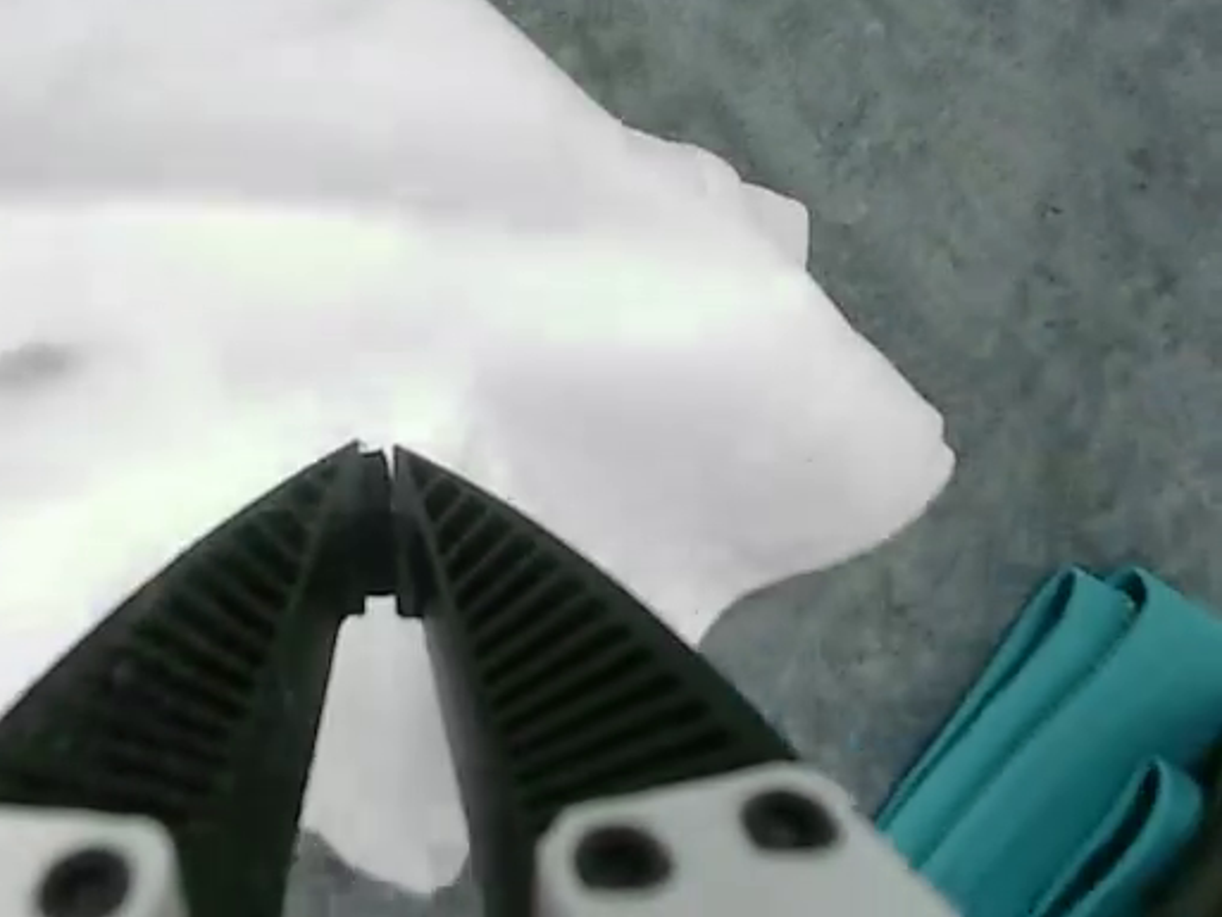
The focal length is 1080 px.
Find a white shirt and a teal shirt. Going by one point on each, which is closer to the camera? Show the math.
White shirt: pixel (163, 232), depth ≈ 16.8 cm
Teal shirt: pixel (1077, 732), depth ≈ 19.6 cm
Comparison: 16.8 < 19.6
Closer: white shirt
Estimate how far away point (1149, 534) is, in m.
0.20
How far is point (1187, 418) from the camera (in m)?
0.19
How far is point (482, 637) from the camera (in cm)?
10.0
